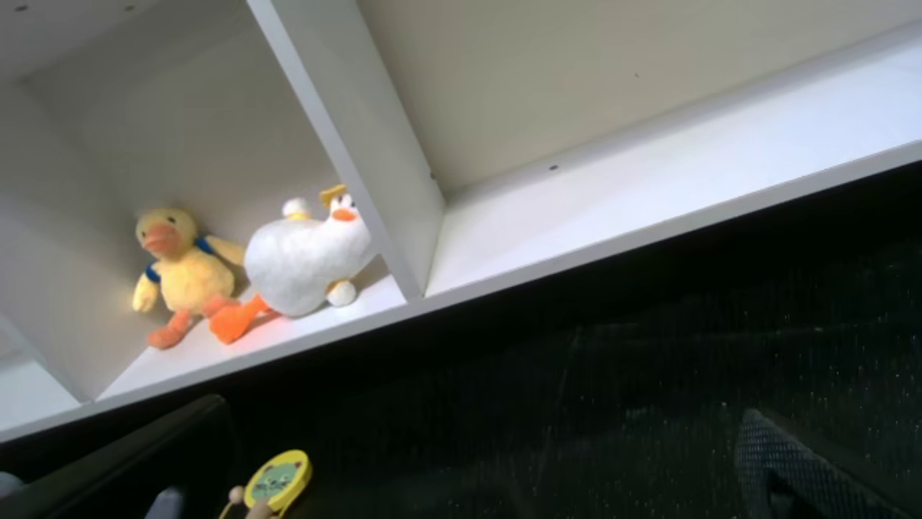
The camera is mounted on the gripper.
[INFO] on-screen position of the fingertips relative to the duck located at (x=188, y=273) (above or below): Below.
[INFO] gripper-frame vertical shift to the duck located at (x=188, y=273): Down 6 inches.
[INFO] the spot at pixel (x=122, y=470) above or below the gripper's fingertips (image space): Below.
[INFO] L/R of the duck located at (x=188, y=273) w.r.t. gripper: Left.
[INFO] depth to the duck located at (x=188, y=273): 18 inches.
